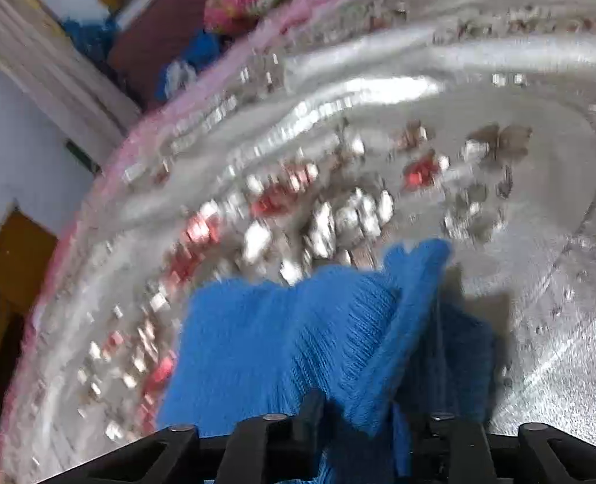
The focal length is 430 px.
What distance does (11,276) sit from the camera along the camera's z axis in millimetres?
1310

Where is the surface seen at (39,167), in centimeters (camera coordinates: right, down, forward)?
(-145.9, -45.4, 207.5)

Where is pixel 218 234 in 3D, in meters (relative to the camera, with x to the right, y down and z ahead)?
(-0.079, -0.009, 0.422)

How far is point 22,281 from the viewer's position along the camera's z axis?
1337 millimetres

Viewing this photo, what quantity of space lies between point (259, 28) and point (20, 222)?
1.145 m

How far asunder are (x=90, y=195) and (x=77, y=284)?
59.9 cm

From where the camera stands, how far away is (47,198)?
6.804 ft

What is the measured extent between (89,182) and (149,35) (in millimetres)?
933

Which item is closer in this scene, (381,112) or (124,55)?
(381,112)

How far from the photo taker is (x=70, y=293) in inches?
30.00

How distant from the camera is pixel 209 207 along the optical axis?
47.0 cm

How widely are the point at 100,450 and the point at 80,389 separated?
0.127m

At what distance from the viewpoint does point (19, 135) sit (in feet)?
6.572

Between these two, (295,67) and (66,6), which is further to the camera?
(66,6)

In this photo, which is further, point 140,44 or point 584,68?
point 140,44

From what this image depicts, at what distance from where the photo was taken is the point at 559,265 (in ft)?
0.564

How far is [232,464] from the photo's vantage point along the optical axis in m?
0.071

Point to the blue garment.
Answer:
[292, 335]
